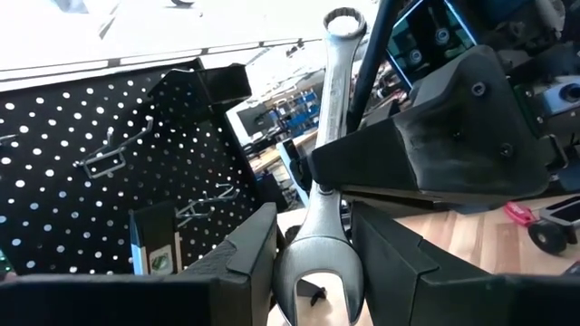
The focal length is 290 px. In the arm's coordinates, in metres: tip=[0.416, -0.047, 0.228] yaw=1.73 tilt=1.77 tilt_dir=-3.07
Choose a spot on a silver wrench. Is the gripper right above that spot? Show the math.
Silver wrench: at (323, 221)
Going straight down, the gripper lands at: (319, 216)
Gap right in the picture ≈ 0.001 m
Gap up in the picture ≈ -0.011 m
Picture right, in the arm's axes = (cos(yaw), sin(yaw)) = (cos(1.73), sin(1.73)) = (-0.159, 0.987)
Picture up, in the arm's axes = (-sin(yaw), cos(yaw)) = (-0.987, -0.159)
Move = gap right × picture right + gap up × picture up = 0.001 × (-0.159, 0.987) + (-0.011) × (-0.987, -0.159) = (0.011, 0.003) m
Goal = tip + move = (0.416, -0.047) + (0.011, 0.003) = (0.427, -0.044) m
Distance to move = √(0.011² + 0.003²) = 0.011 m
Lined up (within 0.02 m)? 0.011 < 0.02, so yes
